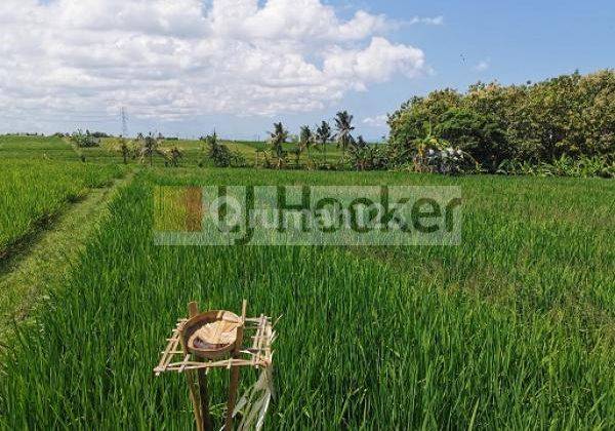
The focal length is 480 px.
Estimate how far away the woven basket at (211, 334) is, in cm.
107.1
